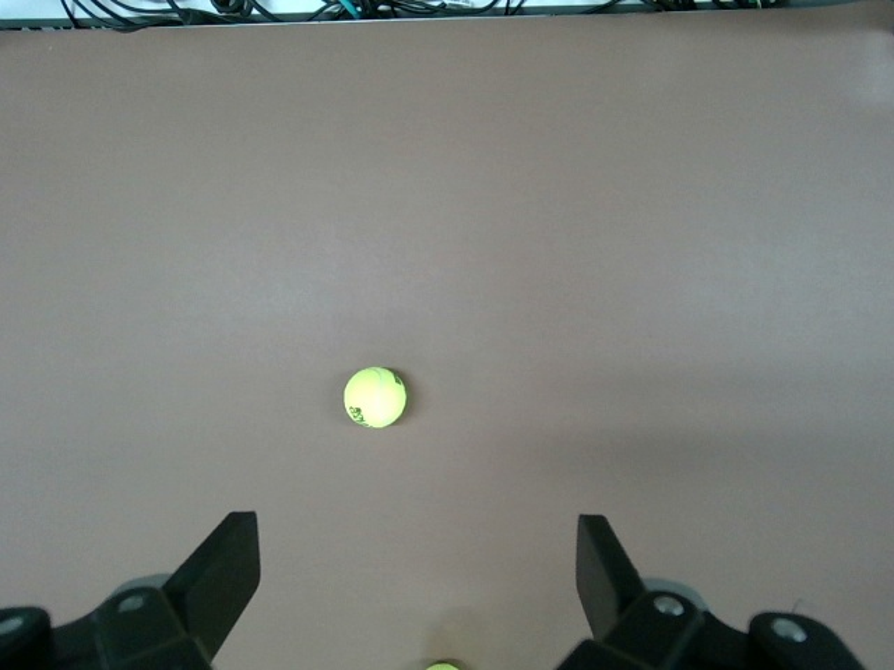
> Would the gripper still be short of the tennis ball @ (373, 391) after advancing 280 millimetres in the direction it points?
yep
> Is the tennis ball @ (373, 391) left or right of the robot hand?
left
